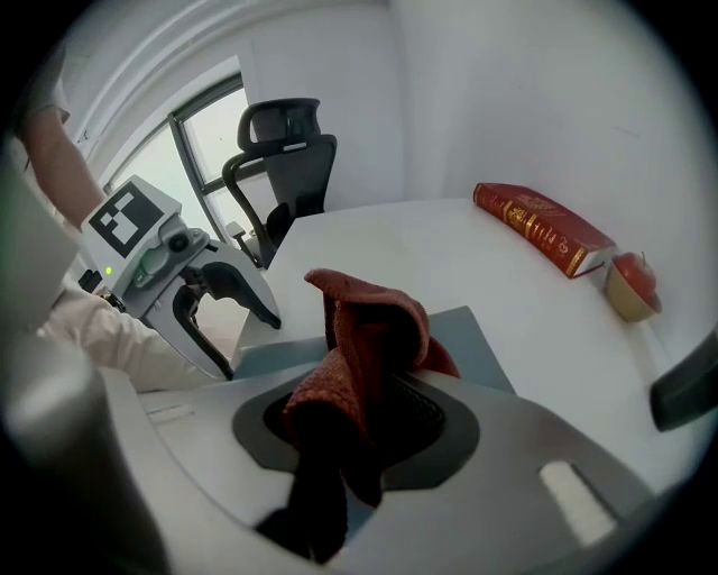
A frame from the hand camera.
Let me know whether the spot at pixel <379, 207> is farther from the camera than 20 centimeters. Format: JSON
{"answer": true}
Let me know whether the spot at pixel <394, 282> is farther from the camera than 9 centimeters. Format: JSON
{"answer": true}
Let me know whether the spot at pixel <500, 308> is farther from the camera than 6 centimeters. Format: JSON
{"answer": true}
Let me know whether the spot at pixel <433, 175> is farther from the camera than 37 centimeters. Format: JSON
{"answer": true}
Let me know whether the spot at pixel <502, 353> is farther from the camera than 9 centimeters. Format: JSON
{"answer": true}
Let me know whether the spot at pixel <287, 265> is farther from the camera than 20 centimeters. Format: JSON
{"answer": true}
